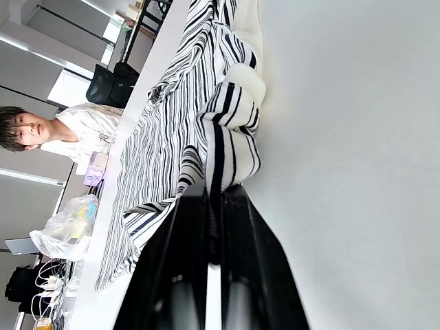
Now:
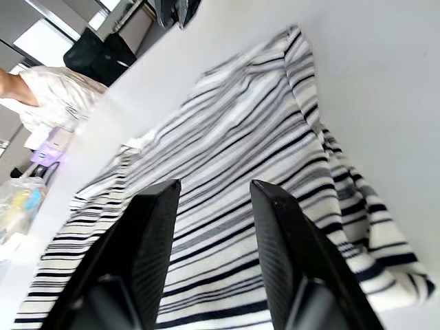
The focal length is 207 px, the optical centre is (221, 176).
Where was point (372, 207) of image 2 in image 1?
moved
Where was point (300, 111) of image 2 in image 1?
moved
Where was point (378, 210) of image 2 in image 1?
moved
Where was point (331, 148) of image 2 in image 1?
moved
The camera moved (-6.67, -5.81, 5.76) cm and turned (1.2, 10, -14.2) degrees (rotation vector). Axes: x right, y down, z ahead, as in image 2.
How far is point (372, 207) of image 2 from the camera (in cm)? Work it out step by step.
In image 1: it moved, so can't triangulate
Depth by eye ~ 10.3 cm
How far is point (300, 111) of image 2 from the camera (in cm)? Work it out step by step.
In image 1: it moved, so can't triangulate
Depth by eye ~ 16.0 cm
